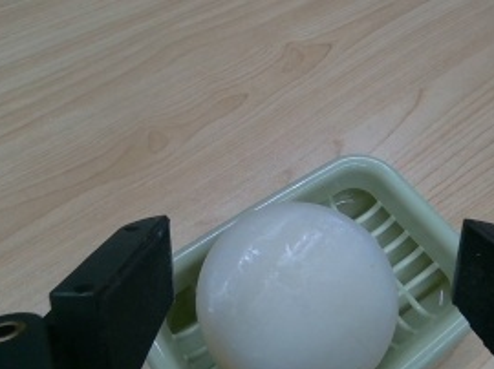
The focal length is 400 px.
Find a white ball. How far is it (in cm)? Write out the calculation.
Pixel: (297, 296)
Edges: (196, 303), (396, 303)
Size in the image = 396 - 196 = 200 px
Actual size ≈ 6.3 cm
Depth = focal length × actual size / size in the image = 400 × 6.3 / 200 = 12.6 cm
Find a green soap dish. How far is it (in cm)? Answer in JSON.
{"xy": [355, 185], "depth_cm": 17.6}
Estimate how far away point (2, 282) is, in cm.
17.7
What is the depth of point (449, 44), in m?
0.251
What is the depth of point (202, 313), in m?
0.126
